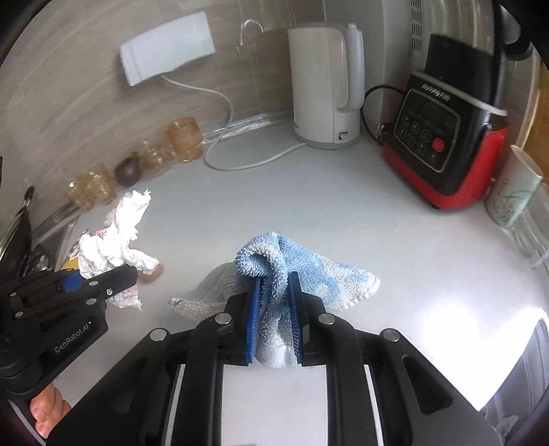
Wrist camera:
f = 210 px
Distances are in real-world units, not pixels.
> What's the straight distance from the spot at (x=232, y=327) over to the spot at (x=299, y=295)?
0.034 metres
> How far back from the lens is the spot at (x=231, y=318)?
0.075 metres
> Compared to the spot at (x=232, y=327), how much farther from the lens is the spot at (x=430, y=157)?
0.165 metres
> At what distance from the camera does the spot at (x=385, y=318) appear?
0.191 metres
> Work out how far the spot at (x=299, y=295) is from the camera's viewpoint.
0.091 metres
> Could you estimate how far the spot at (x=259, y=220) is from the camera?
0.304 metres
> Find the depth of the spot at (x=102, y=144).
0.375 metres
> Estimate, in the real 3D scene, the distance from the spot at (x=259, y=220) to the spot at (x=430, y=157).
0.277 metres
